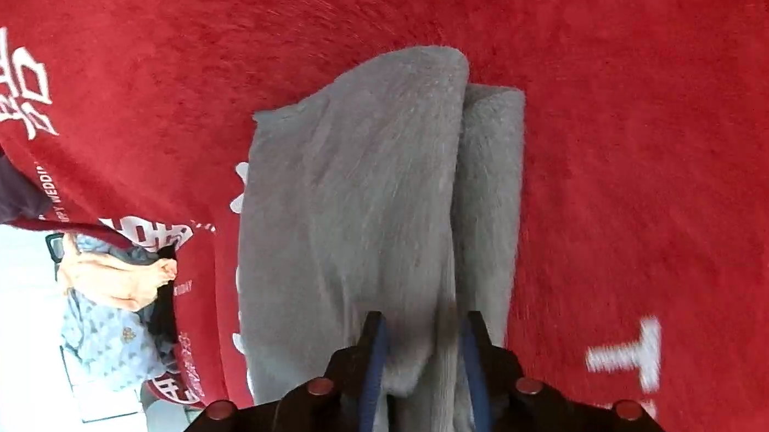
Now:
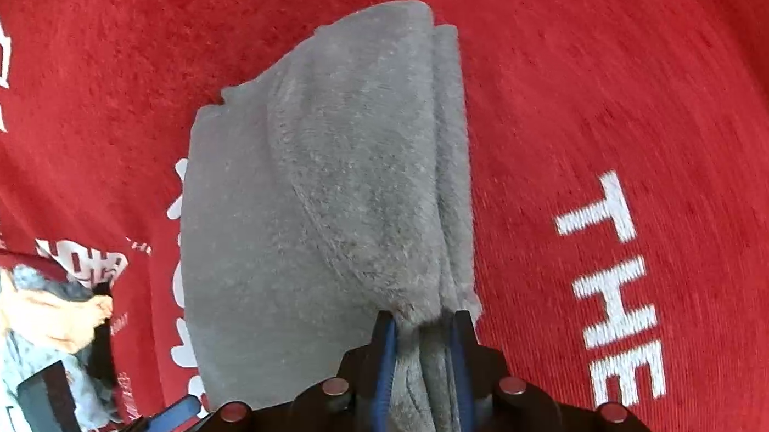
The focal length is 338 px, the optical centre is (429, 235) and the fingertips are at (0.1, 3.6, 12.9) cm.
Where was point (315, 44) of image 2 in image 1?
[352, 85]
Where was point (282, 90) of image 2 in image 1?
[319, 132]
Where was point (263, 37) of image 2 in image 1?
[313, 63]
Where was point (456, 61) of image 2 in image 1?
[517, 136]
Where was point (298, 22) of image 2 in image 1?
[350, 48]
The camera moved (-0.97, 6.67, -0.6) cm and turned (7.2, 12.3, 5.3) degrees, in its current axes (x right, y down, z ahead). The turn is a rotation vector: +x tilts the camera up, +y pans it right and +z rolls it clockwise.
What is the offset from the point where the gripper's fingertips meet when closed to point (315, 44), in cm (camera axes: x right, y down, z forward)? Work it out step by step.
Same point in image 1: (352, 85)
Lens distortion: too large to triangulate
Depth by eye ≈ 17.5 cm
Right of the camera ≈ -7.0 cm
Down from the camera ≈ -11.8 cm
From the fingertips = (right, down, depth) - fingertips = (-7.0, -11.8, 17.5) - (0.1, 3.6, 12.9) = (-7.1, -15.4, 4.6) cm
Between the fingers? no
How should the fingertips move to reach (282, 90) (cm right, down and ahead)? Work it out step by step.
Same point in image 1: (319, 132)
Lens distortion: too large to triangulate
Depth by eye ≈ 17.2 cm
Right of the camera ≈ -8.6 cm
Down from the camera ≈ -8.5 cm
From the fingertips = (right, down, depth) - fingertips = (-8.6, -8.5, 17.2) - (0.1, 3.6, 12.9) = (-8.7, -12.1, 4.3) cm
Between the fingers? no
